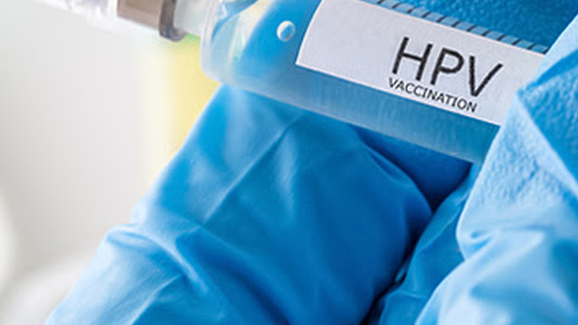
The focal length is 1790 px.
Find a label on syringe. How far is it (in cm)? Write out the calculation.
Location: (416, 57)
Endpoints: (307, 30), (525, 82)
Span in the image = sqrt((525 - 307)^2 + (82 - 30)^2) = 224 px
Actual span: about 2.3 cm
Depth = focal length * actual span / span in the image = 1790 * 2.3 / 224 = 18.4 cm
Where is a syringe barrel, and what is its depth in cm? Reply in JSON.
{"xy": [443, 83], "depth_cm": 18.2}
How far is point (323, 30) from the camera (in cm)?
18.7
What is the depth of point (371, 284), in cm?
19.3
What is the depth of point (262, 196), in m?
0.19
